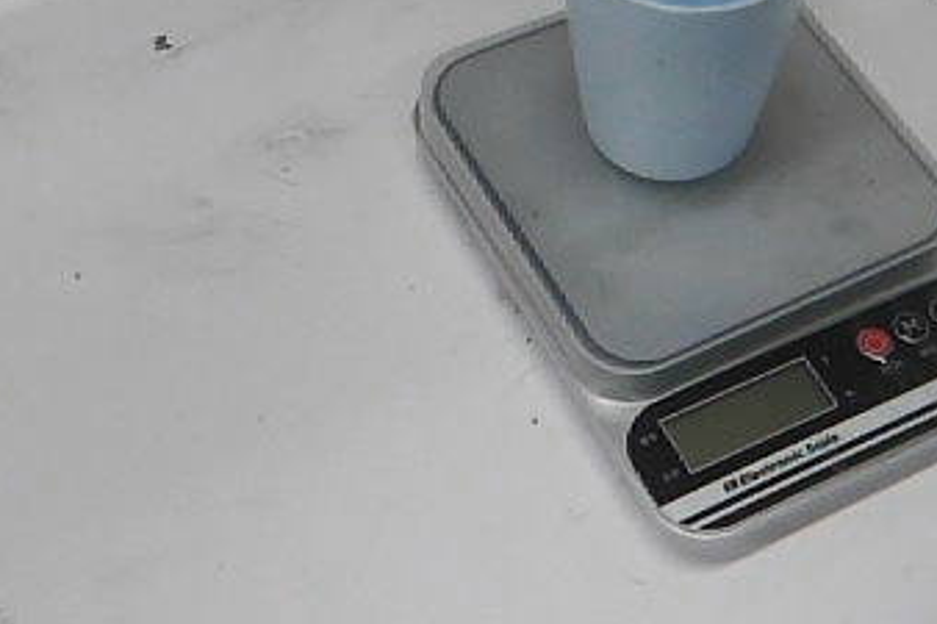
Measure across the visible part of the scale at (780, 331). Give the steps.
Actual span ≈ 14.4 cm
Edge pixels: (548, 348), (902, 130)
Span in pixels = √((902 − 548)² + (348 − 130)²) = 416 px
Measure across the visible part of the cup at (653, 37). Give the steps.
Actual span ≈ 6.3 cm
Edge pixels: (572, 37), (788, 37)
Span in pixels = 788 − 572 = 216 px
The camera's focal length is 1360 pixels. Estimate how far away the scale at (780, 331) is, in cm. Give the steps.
Depth = focal length × actual span / span in pixels = 1360 × 14.4 / 416 = 47.1 cm
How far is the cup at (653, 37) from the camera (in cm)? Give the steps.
Depth = focal length × actual span / span in pixels = 1360 × 6.3 / 216 = 39.7 cm
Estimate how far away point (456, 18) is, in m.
0.529
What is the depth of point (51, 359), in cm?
44.6
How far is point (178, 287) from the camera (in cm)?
46.2
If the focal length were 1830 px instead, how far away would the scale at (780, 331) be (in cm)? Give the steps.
Depth = focal length × actual span / span in pixels = 1830 × 14.4 / 416 = 63.3 cm
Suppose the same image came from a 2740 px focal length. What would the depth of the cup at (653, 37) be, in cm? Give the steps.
Depth = focal length × actual span / span in pixels = 2740 × 6.3 / 216 = 79.9 cm
